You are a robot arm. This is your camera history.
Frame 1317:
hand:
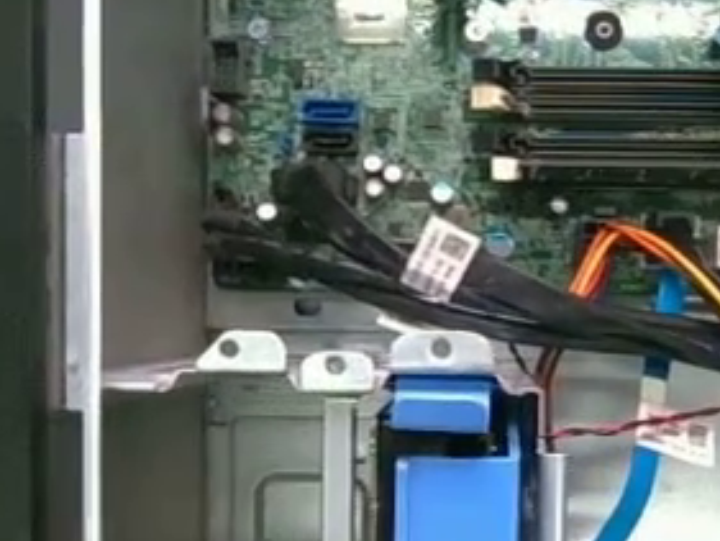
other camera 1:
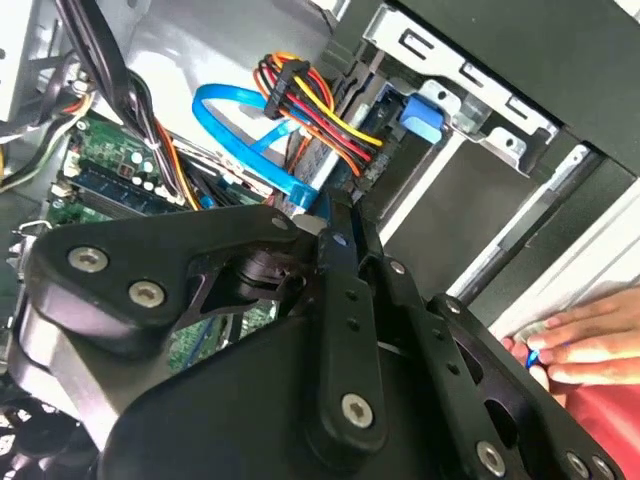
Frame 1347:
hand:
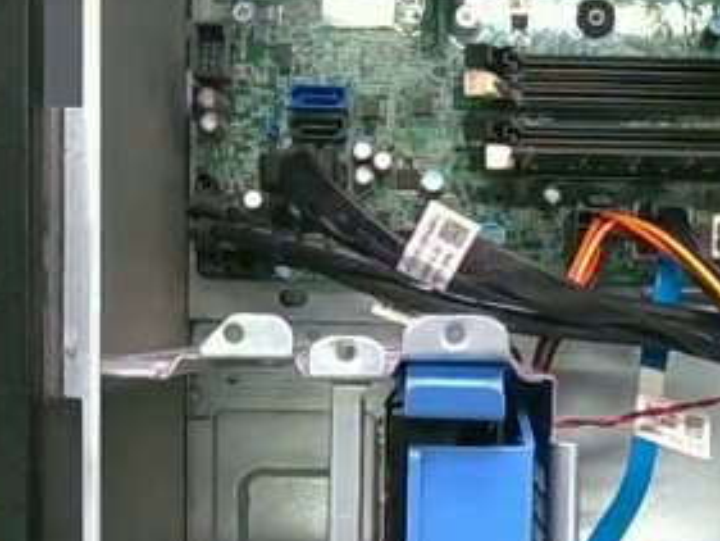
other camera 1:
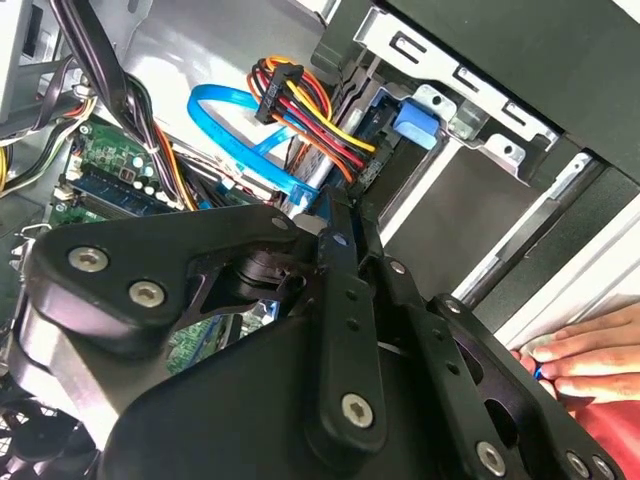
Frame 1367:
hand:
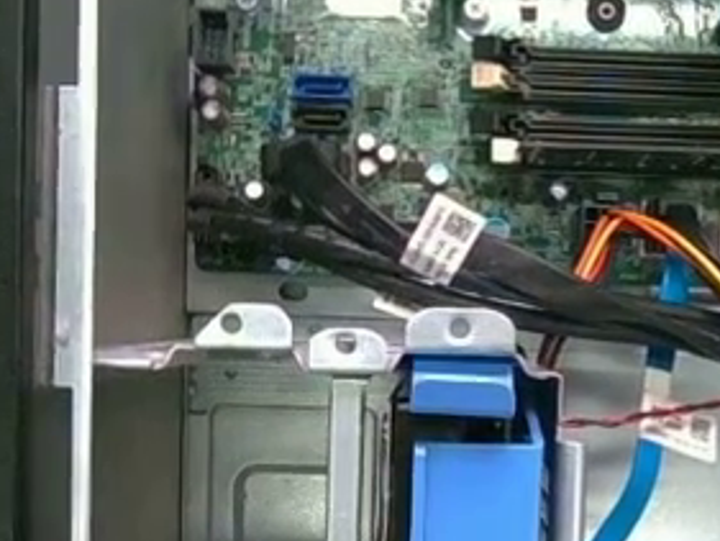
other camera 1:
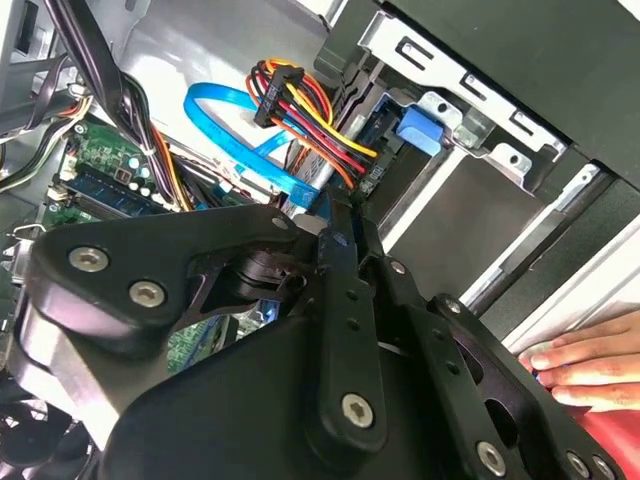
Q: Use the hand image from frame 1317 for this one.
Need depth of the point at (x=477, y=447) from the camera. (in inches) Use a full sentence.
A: The distance between the lens and the point at (x=477, y=447) is 6.9 inches.
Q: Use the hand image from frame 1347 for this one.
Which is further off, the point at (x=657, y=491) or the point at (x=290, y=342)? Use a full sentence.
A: From the camera's viewpoint, the farther of the point at (x=657, y=491) and the point at (x=290, y=342) is the point at (x=657, y=491).
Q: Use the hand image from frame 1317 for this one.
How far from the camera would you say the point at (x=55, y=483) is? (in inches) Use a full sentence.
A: The range from the camera to the point at (x=55, y=483) is 6.6 inches.
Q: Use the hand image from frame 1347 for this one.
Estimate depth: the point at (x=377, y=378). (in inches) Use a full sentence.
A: The z-distance from the camera to the point at (x=377, y=378) is 6.6 inches.
